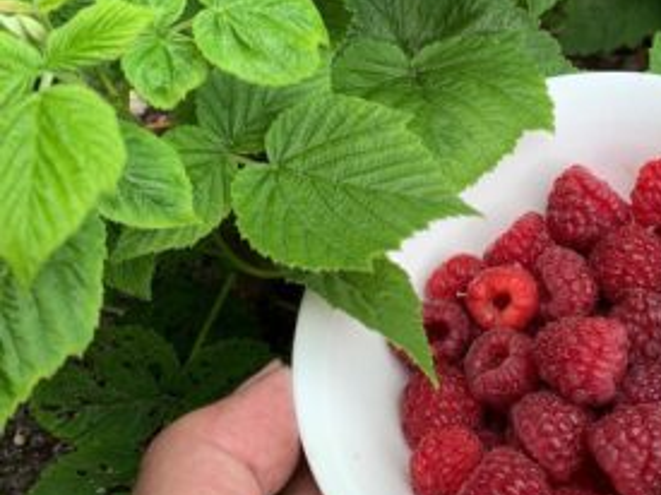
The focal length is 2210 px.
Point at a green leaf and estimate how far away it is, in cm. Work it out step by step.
Position in the image: (340, 186)
Endpoints: (234, 205), (438, 169)
Span in the image = √((438 − 234)² + (205 − 169)²) = 207 px
Physical span ≈ 4.2 cm
Distance = focal length × physical span ÷ span in the image = 2210 × 4.2 ÷ 207 = 44.8 cm
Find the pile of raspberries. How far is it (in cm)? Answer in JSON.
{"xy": [609, 385], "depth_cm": 47.2}
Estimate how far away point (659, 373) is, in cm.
48.3
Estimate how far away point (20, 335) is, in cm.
40.9
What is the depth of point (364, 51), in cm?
52.5
